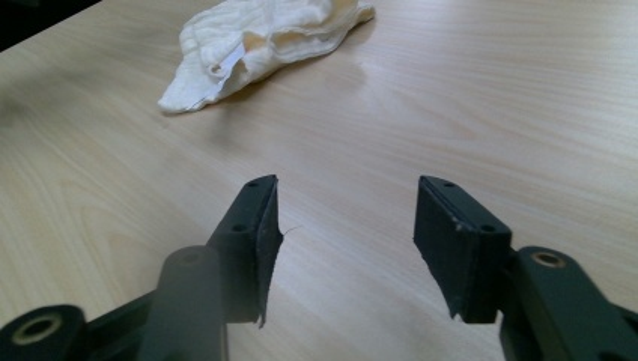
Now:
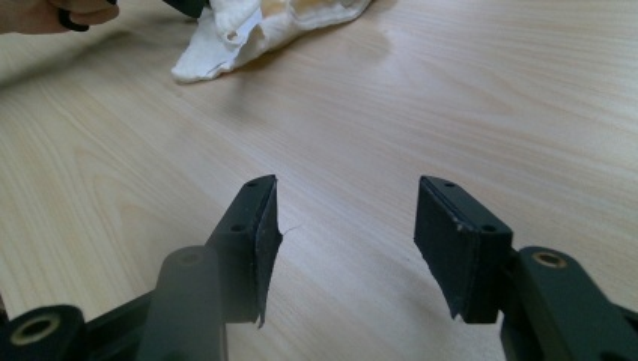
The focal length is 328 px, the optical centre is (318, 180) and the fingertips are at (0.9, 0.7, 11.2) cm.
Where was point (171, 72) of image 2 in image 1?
[158, 104]
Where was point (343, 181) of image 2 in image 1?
[324, 205]
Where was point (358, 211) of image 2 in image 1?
[338, 233]
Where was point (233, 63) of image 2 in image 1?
[218, 95]
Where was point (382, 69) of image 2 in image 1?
[358, 99]
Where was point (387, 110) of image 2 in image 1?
[363, 137]
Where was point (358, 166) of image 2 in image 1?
[337, 190]
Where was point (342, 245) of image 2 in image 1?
[324, 267]
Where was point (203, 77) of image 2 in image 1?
[189, 109]
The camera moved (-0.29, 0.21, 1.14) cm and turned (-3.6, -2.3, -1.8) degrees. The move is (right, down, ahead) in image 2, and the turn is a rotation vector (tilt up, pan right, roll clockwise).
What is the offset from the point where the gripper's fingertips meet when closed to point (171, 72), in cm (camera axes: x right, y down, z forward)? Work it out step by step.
Same point in image 1: (158, 104)
Lens distortion: small
With the camera's turn undone = (158, 104) rotated by (3.6, 2.3, 1.8) degrees = (174, 79)
Shift in y = 79 − 72 = 7 px, too small to triangulate
Depth ≈ 25.9 cm
Right of the camera = (x − centre x) × depth / focal length = (171 − 318) × 25.9 / 328 = -11.6 cm
Down from the camera = (y − centre y) × depth / focal length = (72 − 180) × 25.9 / 328 = -8.5 cm
From the fingertips = (right, down, depth) − fingertips = (-11.6, -8.5, 25.9) − (0.9, 0.7, 11.2) = (-12.5, -9.2, 14.7) cm
If I closed now, would that point be between the fingertips? no
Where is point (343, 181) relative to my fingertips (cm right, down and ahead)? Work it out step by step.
Same point in image 1: (324, 205)
Lens distortion: small
With the camera's turn undone = (324, 205) rotated by (3.6, 2.3, 1.8) degrees = (337, 185)
Shift in x = 337 − 343 = -6 px, too small to triangulate
Depth ≈ 16.6 cm
Right of the camera = (x − centre x) × depth / focal length = (343 − 318) × 16.6 / 328 = 1.3 cm
Down from the camera = (y − centre y) × depth / focal length = (181 − 180) × 16.6 / 328 = 0.1 cm
From the fingertips = (right, down, depth) − fingertips = (1.3, 0.1, 16.6) − (0.9, 0.7, 11.2) = (0.4, -0.6, 5.4) cm
If I closed now, would that point be between the fingertips? no
